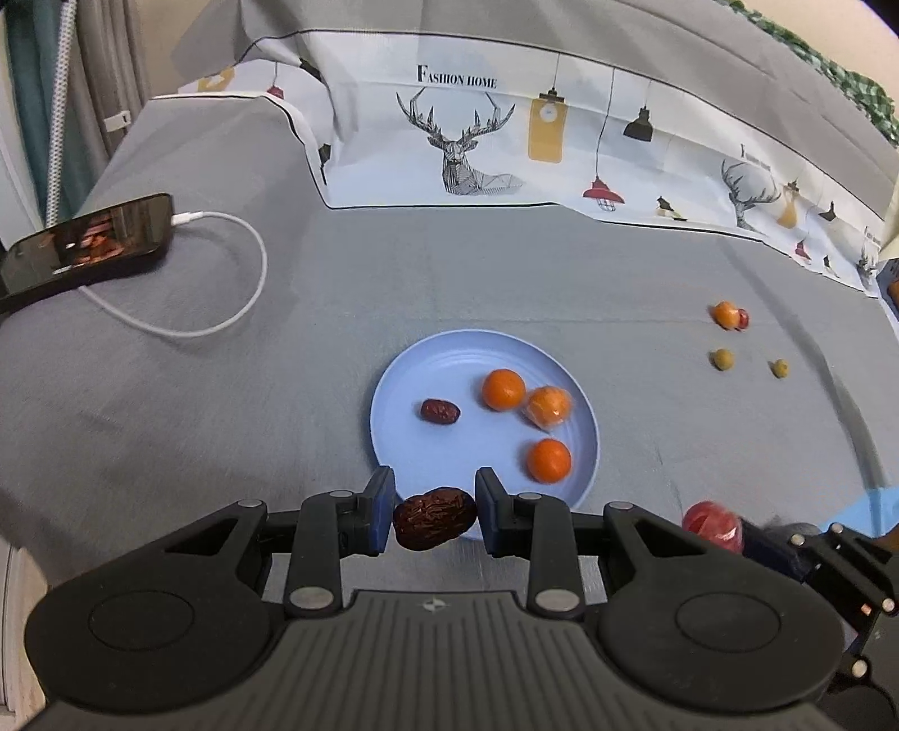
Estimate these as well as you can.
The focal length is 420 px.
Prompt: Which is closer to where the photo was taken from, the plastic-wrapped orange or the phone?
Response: the phone

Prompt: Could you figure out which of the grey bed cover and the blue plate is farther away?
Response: the blue plate

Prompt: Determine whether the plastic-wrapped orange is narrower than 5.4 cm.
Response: yes

